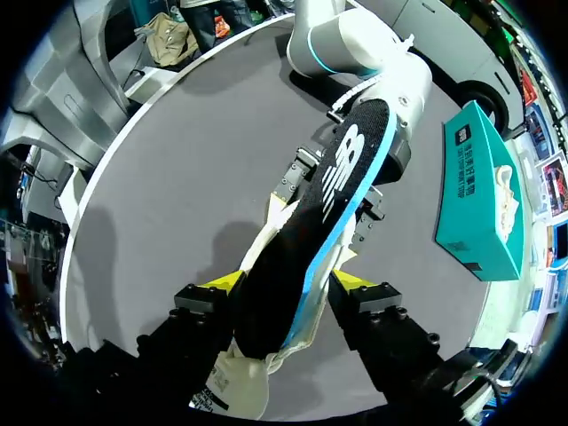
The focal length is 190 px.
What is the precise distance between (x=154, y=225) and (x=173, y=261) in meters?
0.061

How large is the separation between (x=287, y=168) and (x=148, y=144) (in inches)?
9.97

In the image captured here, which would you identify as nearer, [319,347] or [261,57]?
[319,347]

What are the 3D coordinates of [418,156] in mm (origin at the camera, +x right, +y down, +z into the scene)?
(270, -99, 314)

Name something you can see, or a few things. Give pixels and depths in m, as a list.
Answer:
- round dark table (169, 196): 0.239 m

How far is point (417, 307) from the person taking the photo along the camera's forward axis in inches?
9.27

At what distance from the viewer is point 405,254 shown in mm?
258

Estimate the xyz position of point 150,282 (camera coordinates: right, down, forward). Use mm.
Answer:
(-202, 115, 203)

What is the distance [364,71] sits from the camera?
0.688ft

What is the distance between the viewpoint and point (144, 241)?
0.711 feet

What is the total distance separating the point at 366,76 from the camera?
0.741ft

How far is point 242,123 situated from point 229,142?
4.1 centimetres

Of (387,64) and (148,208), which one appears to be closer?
(387,64)

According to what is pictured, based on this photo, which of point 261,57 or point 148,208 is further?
point 261,57

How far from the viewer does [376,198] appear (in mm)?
208

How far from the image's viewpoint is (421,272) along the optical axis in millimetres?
253

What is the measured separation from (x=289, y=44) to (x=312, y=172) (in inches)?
9.66

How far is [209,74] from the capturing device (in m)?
0.309
